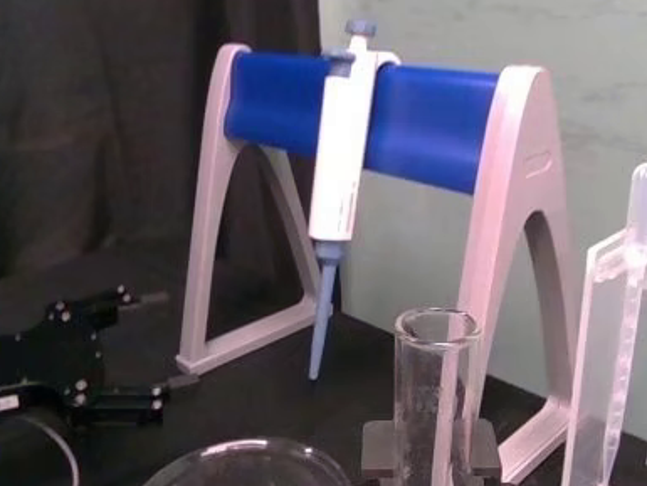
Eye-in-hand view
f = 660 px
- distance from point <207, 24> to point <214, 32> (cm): 1.4
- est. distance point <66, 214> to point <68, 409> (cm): 51.1
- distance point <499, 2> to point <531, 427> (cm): 51.9
